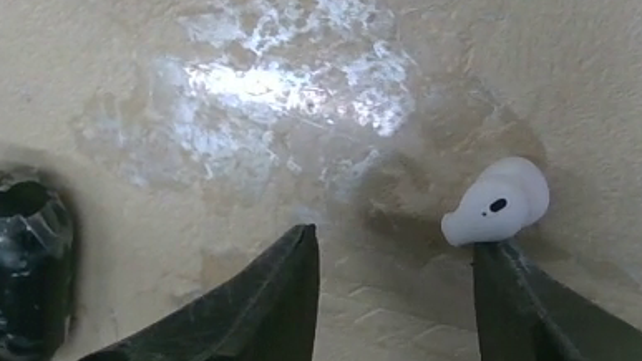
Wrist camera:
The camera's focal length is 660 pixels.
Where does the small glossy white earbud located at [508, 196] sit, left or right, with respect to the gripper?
Right!
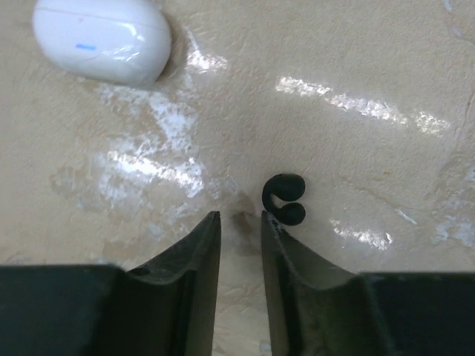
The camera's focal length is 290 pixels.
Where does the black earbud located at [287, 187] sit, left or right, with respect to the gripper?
Right!
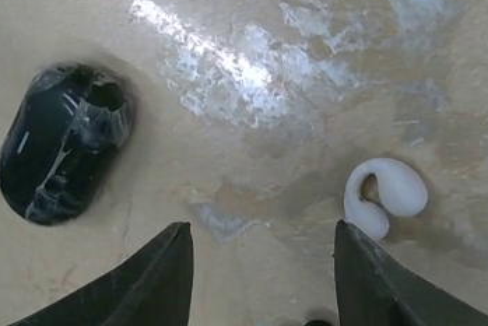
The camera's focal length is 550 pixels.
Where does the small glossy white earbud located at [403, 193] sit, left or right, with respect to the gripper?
Right!
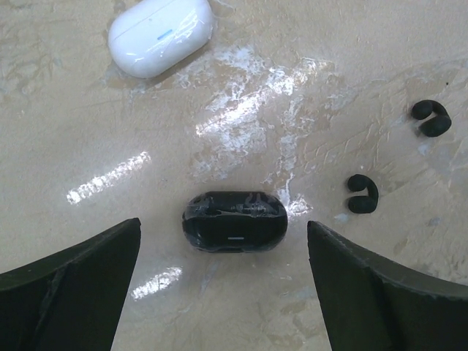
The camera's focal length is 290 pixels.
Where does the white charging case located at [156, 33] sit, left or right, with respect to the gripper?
Left!
